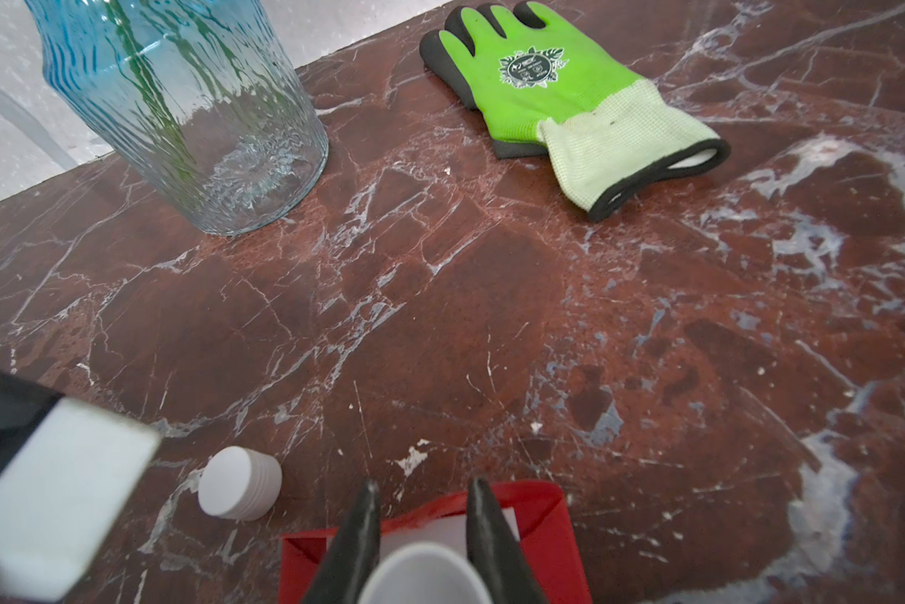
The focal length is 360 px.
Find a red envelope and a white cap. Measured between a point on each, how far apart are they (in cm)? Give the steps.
Red envelope: at (536, 499), depth: about 12.7 cm
White cap: at (240, 481), depth: about 13.9 cm
Difference across the image: about 11.2 cm
Depth difference = 13.9 - 12.7 = 1.2 cm
Distance = sqrt(difference across the image^2 + depth difference^2) = sqrt(11.2^2 + 1.2^2) = 11.3 cm
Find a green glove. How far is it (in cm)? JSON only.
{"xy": [554, 95], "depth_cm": 23.0}
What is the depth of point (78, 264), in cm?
29.4
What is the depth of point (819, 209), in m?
0.160
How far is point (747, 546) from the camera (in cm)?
11.0
